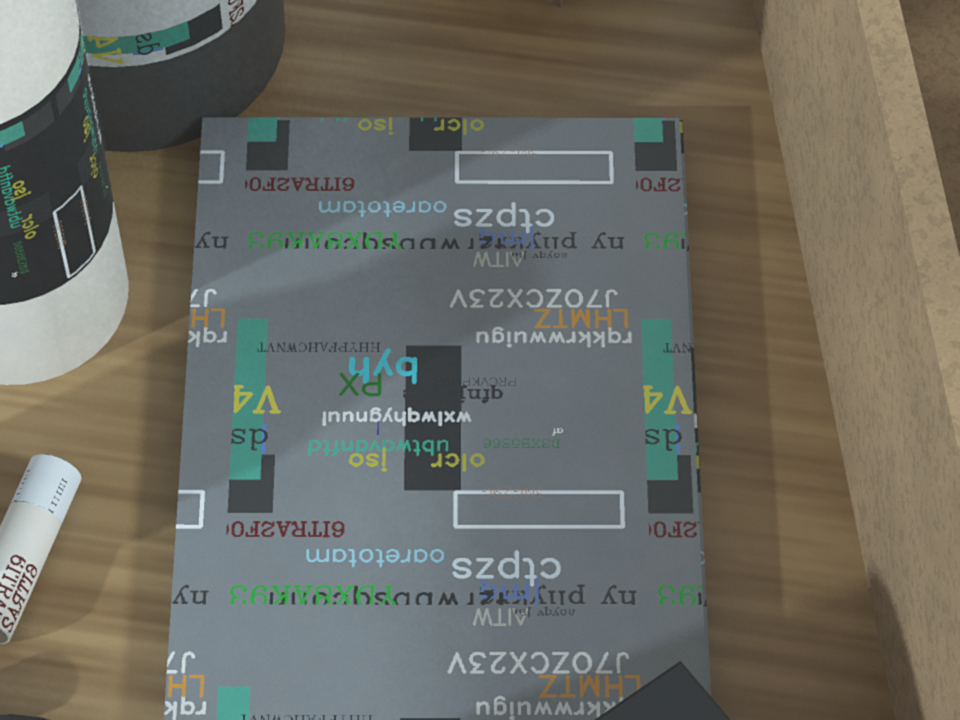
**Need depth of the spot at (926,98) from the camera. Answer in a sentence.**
In this image, the depth of the spot at (926,98) is roughly 803mm.

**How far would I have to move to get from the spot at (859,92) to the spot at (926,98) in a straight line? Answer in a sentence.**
The Euclidean distance from the spot at (859,92) to the spot at (926,98) measures 130mm.

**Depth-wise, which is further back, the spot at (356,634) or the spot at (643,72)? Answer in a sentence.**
In terms of distance to the camera, between the spot at (356,634) and the spot at (643,72) the larger belongs to the spot at (643,72).

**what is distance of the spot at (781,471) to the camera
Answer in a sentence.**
The camera sees the spot at (781,471) at a depth of 741mm.

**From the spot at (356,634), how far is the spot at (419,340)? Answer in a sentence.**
Measured in 3D, the distance from the spot at (356,634) to the spot at (419,340) is 90mm.

